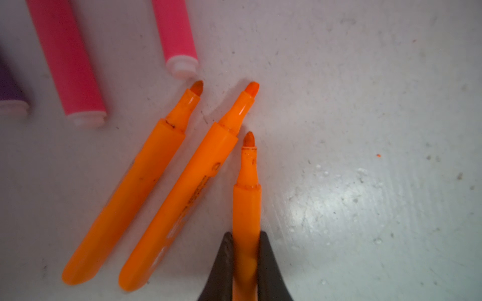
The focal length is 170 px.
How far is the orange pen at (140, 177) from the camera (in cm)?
8.3
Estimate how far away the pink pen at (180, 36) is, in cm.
7.4
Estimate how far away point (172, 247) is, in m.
0.10
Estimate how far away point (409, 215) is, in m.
0.10
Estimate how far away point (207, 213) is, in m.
0.10
